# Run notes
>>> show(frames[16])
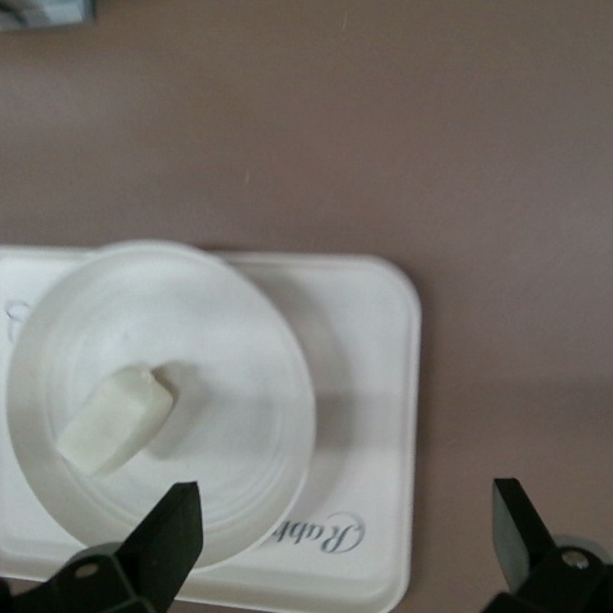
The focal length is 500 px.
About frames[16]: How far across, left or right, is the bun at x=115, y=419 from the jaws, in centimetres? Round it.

Roughly 14 centimetres left.

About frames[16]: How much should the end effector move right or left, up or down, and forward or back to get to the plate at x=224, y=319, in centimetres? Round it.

You'd move 8 centimetres left, 4 centimetres up and 15 centimetres forward.

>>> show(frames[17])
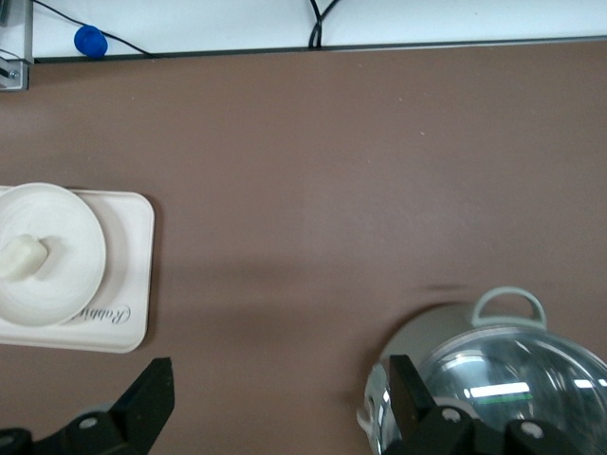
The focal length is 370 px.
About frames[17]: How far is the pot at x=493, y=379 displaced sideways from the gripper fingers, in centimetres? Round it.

Should be 24 centimetres right.

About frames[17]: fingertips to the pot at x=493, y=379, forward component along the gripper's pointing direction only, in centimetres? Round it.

About 25 centimetres along the axis.

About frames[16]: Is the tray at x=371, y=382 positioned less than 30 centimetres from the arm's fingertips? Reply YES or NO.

YES

